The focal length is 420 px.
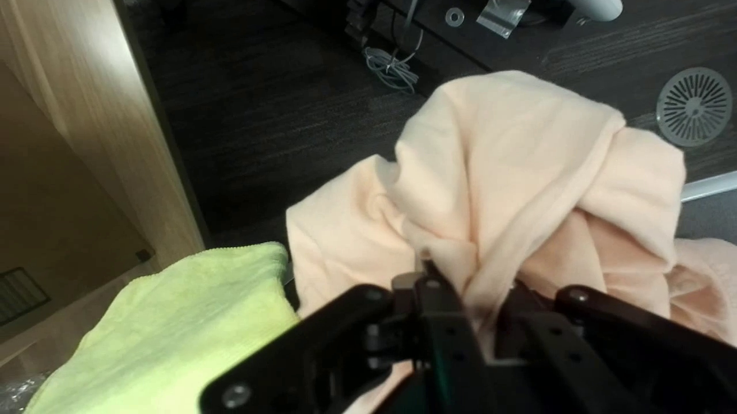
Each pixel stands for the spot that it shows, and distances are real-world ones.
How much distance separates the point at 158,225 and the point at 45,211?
130mm

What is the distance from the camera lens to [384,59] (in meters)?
0.862

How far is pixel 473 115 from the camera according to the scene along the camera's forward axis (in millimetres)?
158

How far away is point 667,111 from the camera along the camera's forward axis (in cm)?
115.7

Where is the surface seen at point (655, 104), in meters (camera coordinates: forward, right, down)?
(1.170, 0.790, -0.290)

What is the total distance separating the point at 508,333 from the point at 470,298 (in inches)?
1.15

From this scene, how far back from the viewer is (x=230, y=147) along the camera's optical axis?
123.7cm

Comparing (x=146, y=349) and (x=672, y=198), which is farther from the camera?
(x=146, y=349)

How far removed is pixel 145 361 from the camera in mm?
215

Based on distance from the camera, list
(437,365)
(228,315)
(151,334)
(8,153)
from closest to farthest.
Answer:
(437,365)
(228,315)
(151,334)
(8,153)

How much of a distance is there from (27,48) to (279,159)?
761 mm

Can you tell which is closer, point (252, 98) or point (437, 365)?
point (437, 365)

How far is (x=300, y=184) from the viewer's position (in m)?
1.256

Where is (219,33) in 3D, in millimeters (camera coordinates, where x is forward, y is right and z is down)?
(1182, -422, -495)

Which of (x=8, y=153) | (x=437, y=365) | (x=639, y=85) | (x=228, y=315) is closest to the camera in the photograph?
(x=437, y=365)

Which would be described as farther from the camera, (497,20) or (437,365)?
(497,20)

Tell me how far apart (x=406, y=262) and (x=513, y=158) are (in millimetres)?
54

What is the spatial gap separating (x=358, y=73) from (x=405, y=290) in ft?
3.776

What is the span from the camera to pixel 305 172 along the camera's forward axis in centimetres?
125.1

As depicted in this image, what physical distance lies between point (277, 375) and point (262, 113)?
1.210m

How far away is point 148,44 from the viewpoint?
1.190 metres

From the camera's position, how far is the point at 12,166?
41.5 cm

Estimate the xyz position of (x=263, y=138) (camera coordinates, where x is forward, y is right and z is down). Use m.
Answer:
(1.233, -0.311, -0.208)
